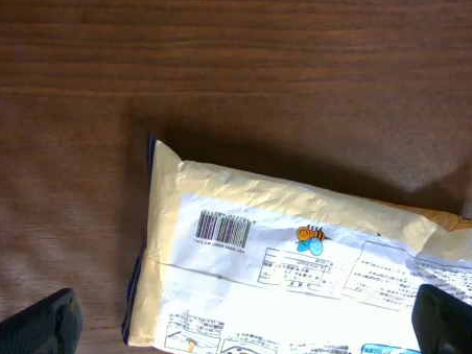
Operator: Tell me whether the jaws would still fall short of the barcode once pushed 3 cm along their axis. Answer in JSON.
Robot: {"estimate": true}
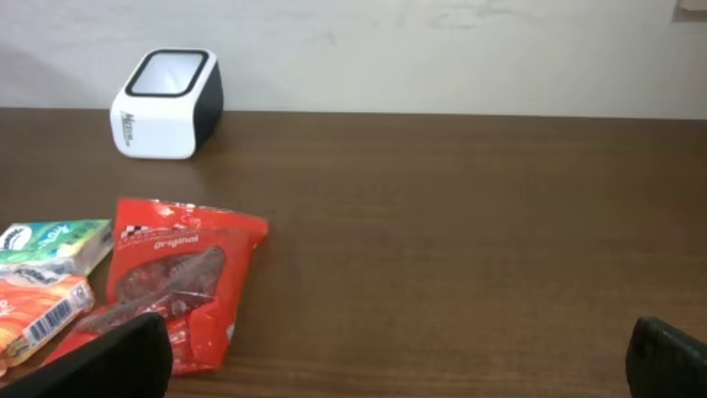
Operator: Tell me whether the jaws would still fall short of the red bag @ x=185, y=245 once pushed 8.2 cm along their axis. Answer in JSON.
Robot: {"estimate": true}
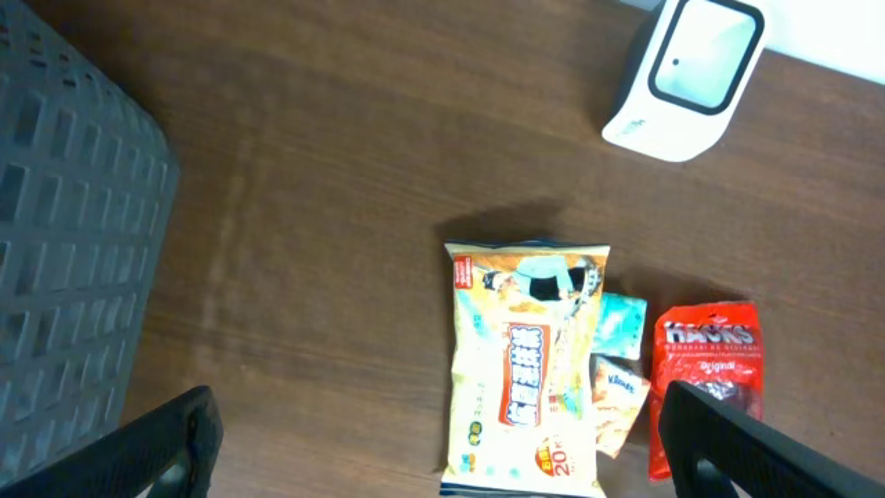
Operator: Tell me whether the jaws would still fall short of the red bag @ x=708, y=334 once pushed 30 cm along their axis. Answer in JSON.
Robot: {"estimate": false}
